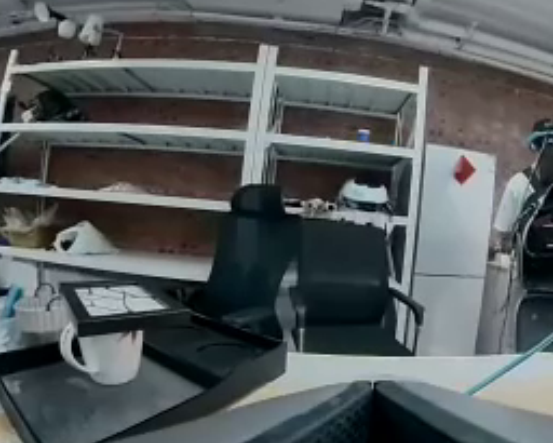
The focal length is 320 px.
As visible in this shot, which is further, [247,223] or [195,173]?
[195,173]

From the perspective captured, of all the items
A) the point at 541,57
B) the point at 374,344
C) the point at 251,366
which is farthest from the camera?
the point at 541,57

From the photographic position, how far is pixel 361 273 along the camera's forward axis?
1540mm

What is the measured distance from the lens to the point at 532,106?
88.63 inches

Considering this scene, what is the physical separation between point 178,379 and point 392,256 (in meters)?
2.13

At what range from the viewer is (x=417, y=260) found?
1.83 m

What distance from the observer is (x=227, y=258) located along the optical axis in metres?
1.59

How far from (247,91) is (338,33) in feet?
2.87

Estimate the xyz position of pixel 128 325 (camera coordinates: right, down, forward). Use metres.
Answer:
(-0.148, 0.099, 0.317)

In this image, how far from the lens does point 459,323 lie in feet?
5.98

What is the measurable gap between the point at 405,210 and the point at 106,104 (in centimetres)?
250.7

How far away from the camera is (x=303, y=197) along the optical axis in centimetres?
242.2

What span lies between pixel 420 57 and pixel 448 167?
1.20m

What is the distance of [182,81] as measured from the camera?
2250 millimetres

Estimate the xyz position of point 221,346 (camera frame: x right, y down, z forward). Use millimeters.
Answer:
(-81, 172, 448)

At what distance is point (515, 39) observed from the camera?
7.444 ft

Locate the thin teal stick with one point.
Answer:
(525, 355)

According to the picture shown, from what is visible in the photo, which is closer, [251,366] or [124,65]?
[251,366]
